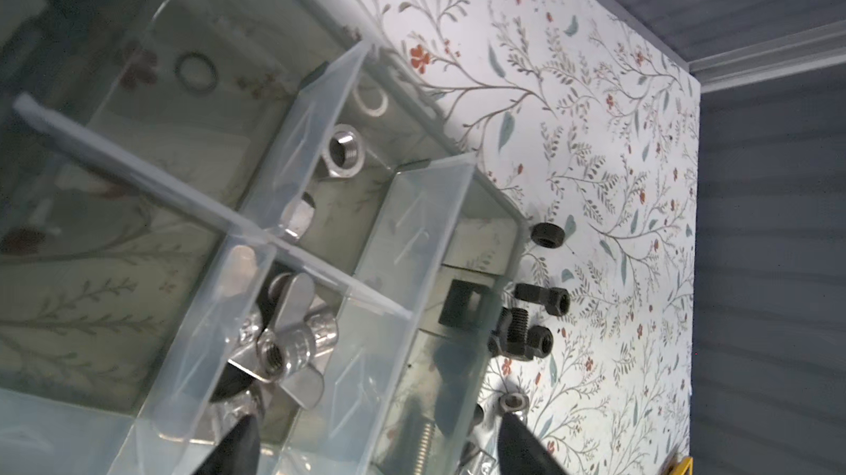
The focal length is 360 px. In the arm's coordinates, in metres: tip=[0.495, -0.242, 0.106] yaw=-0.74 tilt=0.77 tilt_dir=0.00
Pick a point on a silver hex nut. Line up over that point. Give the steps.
Silver hex nut: pixel (343, 149)
Where the gripper would land: (288, 372)
Error right in the image ~ 0.035 m
Error up in the image ~ 0.090 m
Image right, in the arm's axes = (cos(yaw), sin(yaw)) = (cos(-0.74), sin(-0.74)) = (0.738, -0.674)
Image up, in the arm's axes = (-sin(yaw), cos(yaw)) = (0.674, 0.738)
Move = error right * image right + error up * image up = 0.035 * (0.738, -0.674) + 0.090 * (0.674, 0.738) = (0.086, 0.043) m
Target = tip + move = (0.495, -0.242) + (0.086, 0.043) = (0.581, -0.199) m
Distance to move = sqrt(0.086**2 + 0.043**2) = 0.096 m
Lined up before the move (within 0.02 m)? 0.096 >= 0.02, so no
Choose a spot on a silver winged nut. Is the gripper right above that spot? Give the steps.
Silver winged nut: pixel (277, 348)
Where the gripper would land: (288, 372)
Error right in the image ~ -0.001 m
Error up in the image ~ 0.007 m
Image right, in the arm's axes = (cos(yaw), sin(yaw)) = (cos(-0.74), sin(-0.74)) = (0.738, -0.674)
Image up, in the arm's axes = (-sin(yaw), cos(yaw)) = (0.674, 0.738)
Move = error right * image right + error up * image up = -0.001 * (0.738, -0.674) + 0.007 * (0.674, 0.738) = (0.004, 0.006) m
Target = tip + move = (0.495, -0.242) + (0.004, 0.006) = (0.499, -0.236) m
Distance to move = sqrt(0.004**2 + 0.006**2) = 0.007 m
Lined up (within 0.02 m)? 0.007 < 0.02, so yes
